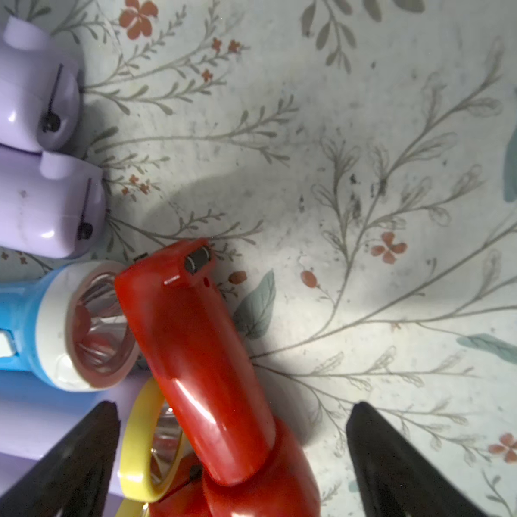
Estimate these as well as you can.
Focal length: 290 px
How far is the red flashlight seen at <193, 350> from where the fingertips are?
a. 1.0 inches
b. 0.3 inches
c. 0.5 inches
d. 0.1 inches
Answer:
a.
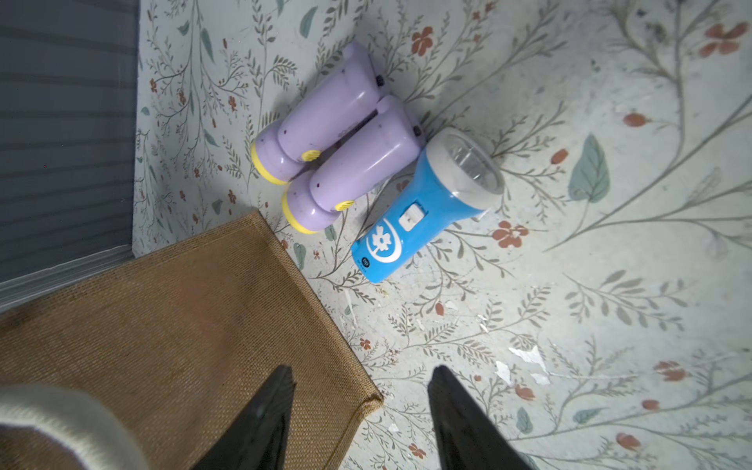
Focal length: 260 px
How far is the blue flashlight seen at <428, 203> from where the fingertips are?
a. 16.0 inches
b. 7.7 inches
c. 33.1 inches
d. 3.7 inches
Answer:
d.
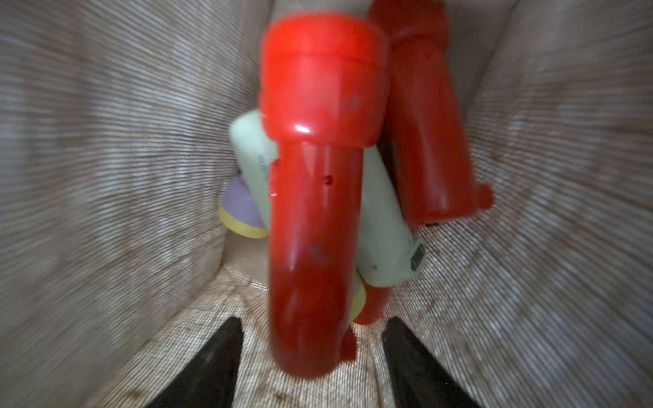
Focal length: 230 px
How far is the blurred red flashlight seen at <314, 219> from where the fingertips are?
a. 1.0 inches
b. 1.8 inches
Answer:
b.
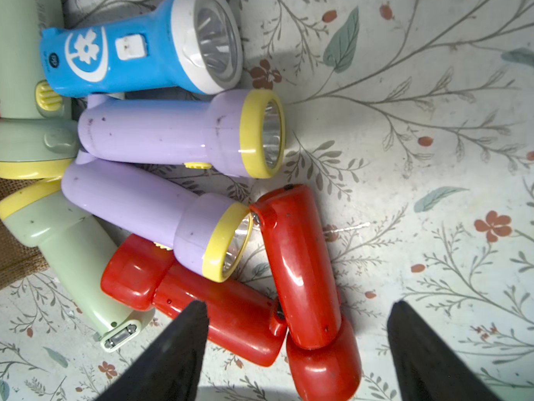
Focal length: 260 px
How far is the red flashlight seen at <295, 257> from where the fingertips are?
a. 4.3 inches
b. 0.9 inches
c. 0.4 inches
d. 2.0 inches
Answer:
d.
